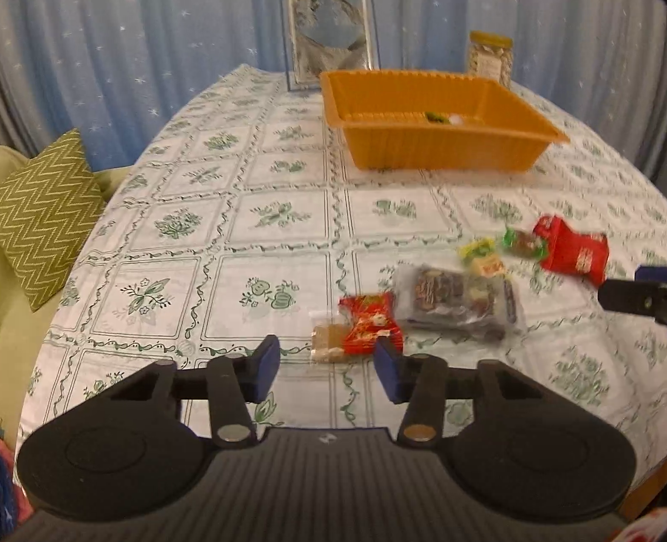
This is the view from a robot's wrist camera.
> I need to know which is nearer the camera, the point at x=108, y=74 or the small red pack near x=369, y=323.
The small red pack near x=369, y=323 is closer.
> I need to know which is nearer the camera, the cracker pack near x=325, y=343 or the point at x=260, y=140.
The cracker pack near x=325, y=343 is closer.
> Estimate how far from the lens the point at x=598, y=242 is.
Estimated at 19.2 centimetres.
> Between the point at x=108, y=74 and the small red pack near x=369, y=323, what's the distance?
It's about 107.0 centimetres.
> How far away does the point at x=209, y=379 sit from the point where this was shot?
It's about 8.3 centimetres away.
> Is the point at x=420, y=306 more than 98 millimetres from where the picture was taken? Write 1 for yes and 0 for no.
1
